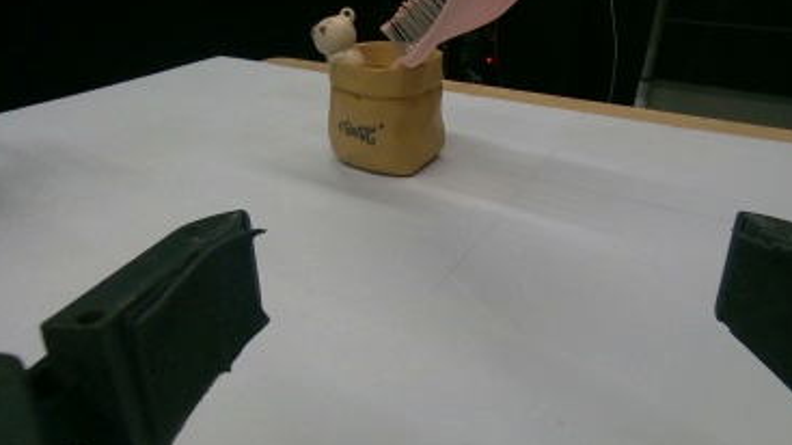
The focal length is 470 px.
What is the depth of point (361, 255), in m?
0.25
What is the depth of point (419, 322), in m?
0.21
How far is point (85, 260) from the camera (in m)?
0.25
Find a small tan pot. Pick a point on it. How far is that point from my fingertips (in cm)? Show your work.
Where the fingertips would meet: at (484, 240), depth ≈ 11.2 cm
Small tan pot: at (387, 132), depth ≈ 31.3 cm
Forward = object depth − fingertip depth = 31.3 − 11.2 = 20.1 cm
Right of the fingertips ≈ -4.9 cm
Down from the fingertips ≈ -6.0 cm
Straight-line distance = √(forward² + right² + down²) = √(20.1² + (-4.9)² + (-6.0)²) = 21.5 cm
